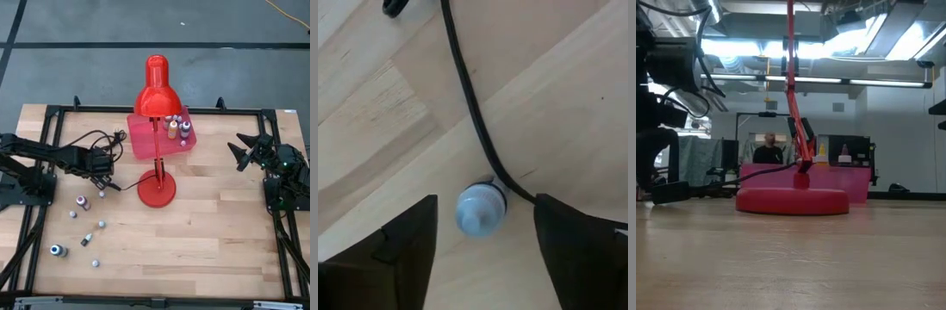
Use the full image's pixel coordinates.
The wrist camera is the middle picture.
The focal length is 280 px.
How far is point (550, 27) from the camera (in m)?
0.118
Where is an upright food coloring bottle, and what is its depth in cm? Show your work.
Position in the image: (480, 208)
Opposite edges: (475, 182), (487, 235)
Size in the image = sqrt((487 - 475)^2 + (235 - 182)^2) = 54 px
Actual size ≈ 2.0 cm
Distance from the camera = focal length * actual size / size in the image = 280 * 2.0 / 54 = 10.4 cm
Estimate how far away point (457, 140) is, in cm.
12.9
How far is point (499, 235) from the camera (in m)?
0.126
